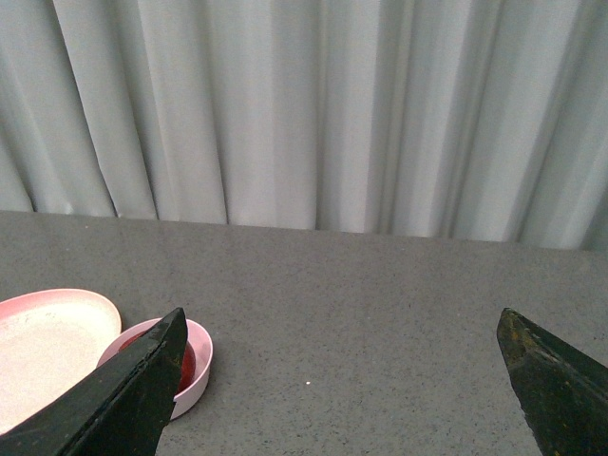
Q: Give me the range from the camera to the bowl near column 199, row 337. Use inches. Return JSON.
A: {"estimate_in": 17.1}
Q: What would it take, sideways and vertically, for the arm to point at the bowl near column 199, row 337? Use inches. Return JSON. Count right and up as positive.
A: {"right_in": -5.1, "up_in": -9.9}
